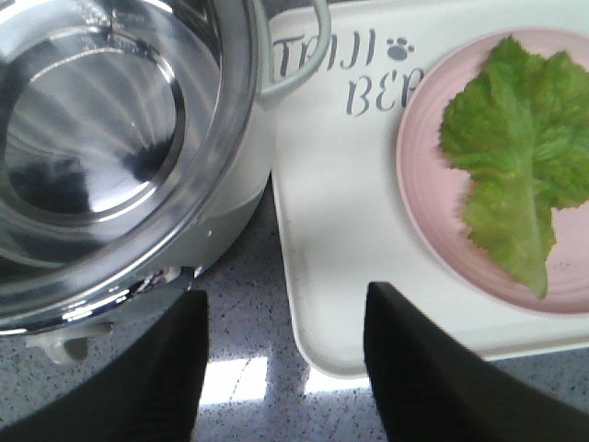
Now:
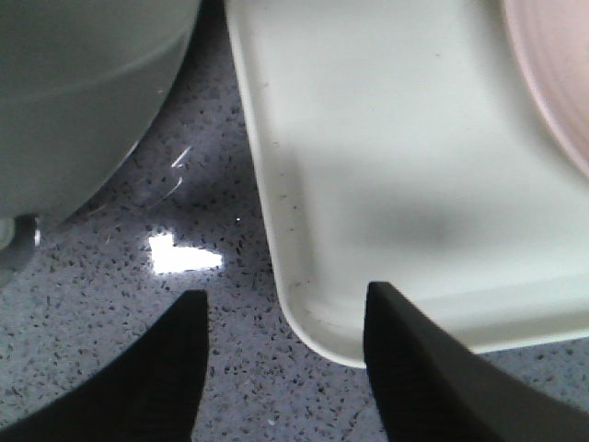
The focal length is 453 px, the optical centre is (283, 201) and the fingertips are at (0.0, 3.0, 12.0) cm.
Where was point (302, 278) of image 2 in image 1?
[307, 327]
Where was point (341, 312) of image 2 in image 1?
[329, 348]
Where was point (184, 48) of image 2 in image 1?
[251, 202]
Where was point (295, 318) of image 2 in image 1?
[303, 349]
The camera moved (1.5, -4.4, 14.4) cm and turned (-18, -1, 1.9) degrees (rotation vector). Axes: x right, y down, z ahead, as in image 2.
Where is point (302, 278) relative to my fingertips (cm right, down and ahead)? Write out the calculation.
Match in image 1: (307, 327)
Lens distortion: small
Corrected for the turn = (307, 327) rotated by (18, 1, -1.9) degrees = (316, 181)
Shift in y = 181 − 278 = -97 px
Pixels from centre = 181 − 201 = -20 px
Depth = (focal length × move down − pixels from centre × move ahead) ÷ shift = (453 × (-4.4) − (-20) × 14.4) ÷ (-97) = (-1993.2 − (-288)) ÷ (-97) = -1705.2 ÷ (-97) = 17.6 cm
Right of the camera = (x − centre x) × depth ÷ focal length = (302 − 283) × 17.6 ÷ 453 = 0.7 cm
Down from the camera = (y − centre y) × depth ÷ focal length = (278 − 201) × 17.6 ÷ 453 = 3.0 cm
Offset = (right, down, depth) − fingertips = (0.7, 3.0, 17.6) − (0.0, 3.0, 12.0) = (0.7, 0.0, 5.6) cm
Between the fingers? no
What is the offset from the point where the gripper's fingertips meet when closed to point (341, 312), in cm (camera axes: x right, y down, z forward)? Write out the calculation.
Match in image 1: (329, 348)
Lens distortion: small
Corrected for the turn = (329, 348) rotated by (18, 1, -1.9) degrees = (337, 199)
Shift in y = 199 − 312 = -113 px
Pixels from centre = 199 − 201 = -2 px
Depth = (focal length × move down − pixels from centre × move ahead) ÷ shift = (453 × (-4.4) − (-2) × 14.4) ÷ (-113) = (-1993.2 − (-28.8)) ÷ (-113) = -1964.4 ÷ (-113) = 17.4 cm
Right of the camera = (x − centre x) × depth ÷ focal length = (341 − 283) × 17.4 ÷ 453 = 2.2 cm
Down from the camera = (y − centre y) × depth ÷ focal length = (312 − 201) × 17.4 ÷ 453 = 4.3 cm
Offset = (right, down, depth) − fingertips = (2.2, 4.3, 17.4) − (0.0, 3.0, 12.0) = (2.2, 1.3, 5.4) cm
Between the fingers? no
